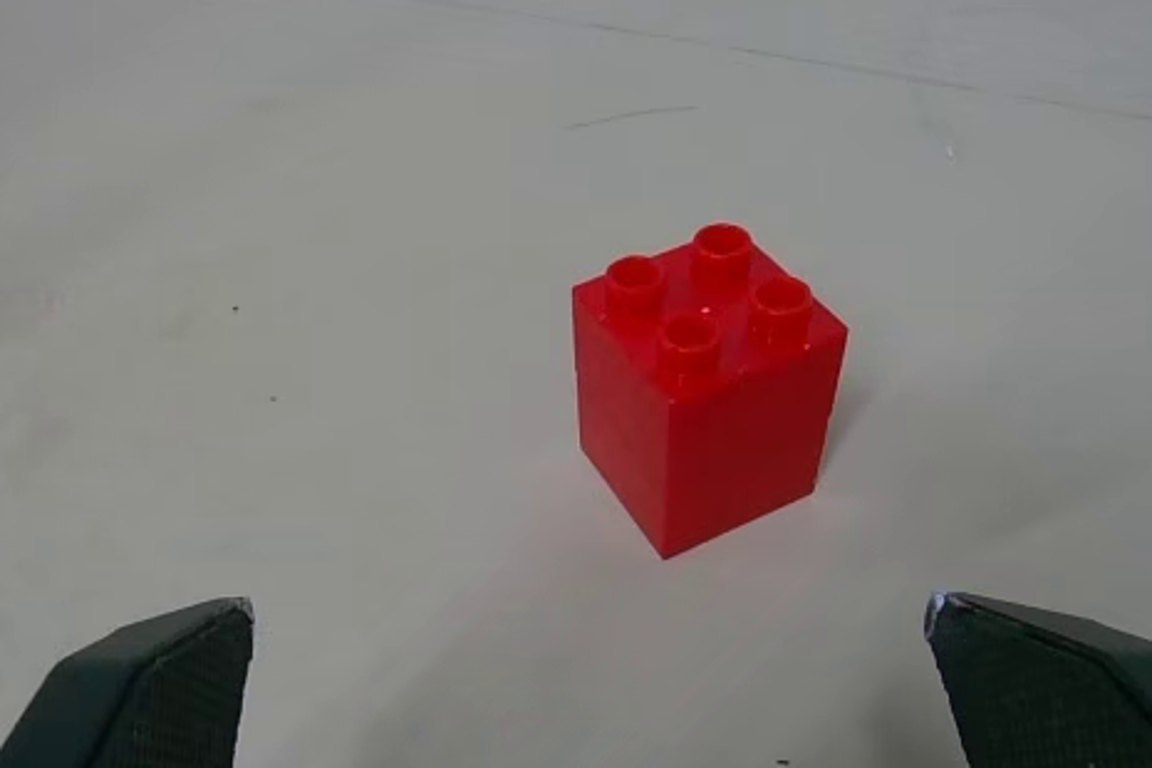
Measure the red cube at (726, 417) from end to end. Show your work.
Real size: about 4.5 cm
Edges: (653, 257), (770, 511)
Size in pixels = sqrt((770 - 653)^2 + (511 - 257)^2) = 280 px
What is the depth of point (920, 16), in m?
0.258
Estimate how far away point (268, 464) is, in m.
0.181
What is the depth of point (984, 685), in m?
0.092
